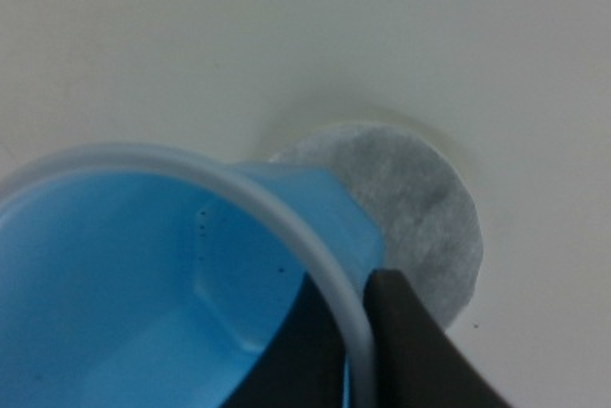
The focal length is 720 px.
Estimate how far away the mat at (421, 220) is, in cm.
25.6
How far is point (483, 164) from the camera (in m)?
0.26
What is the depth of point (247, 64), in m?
0.26
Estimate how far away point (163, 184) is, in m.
0.18
